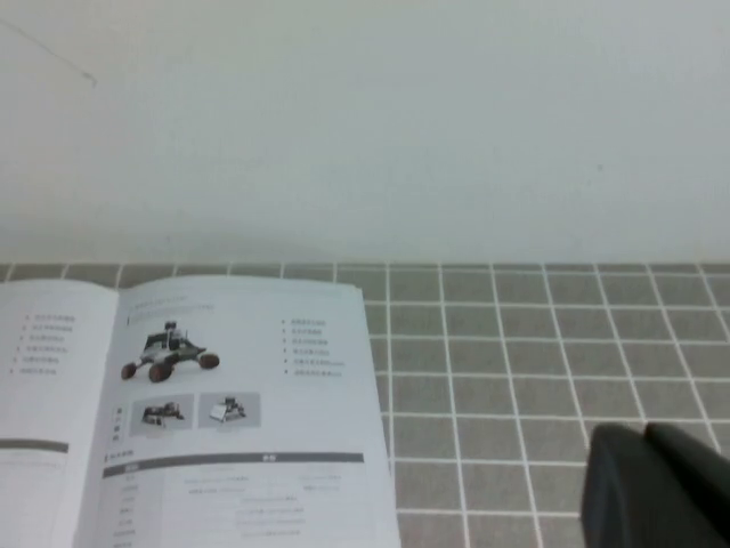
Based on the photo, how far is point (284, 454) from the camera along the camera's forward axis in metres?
0.478

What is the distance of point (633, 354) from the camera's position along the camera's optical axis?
57.9cm

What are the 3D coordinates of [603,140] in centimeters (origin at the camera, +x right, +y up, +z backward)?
(18.6, 11.5, -54.0)

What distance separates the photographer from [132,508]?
0.439m

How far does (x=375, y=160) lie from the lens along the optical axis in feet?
1.786

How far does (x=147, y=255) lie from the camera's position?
614 mm

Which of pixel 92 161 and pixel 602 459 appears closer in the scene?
pixel 602 459

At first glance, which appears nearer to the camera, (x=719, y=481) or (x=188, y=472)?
(x=719, y=481)

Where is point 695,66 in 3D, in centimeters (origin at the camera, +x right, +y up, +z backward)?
(23.5, 15.7, -49.4)

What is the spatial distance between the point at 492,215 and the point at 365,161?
0.411ft

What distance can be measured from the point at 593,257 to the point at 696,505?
580 millimetres

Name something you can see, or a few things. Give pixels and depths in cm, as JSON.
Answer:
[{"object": "book", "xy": [172, 424], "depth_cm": 48.1}]

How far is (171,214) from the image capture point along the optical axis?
580mm

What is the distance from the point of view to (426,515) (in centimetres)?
47.3

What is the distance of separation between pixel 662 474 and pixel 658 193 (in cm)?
54.2

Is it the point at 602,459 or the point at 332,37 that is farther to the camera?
the point at 332,37

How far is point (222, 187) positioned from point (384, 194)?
5.19 inches

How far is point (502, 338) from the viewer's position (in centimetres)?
58.5
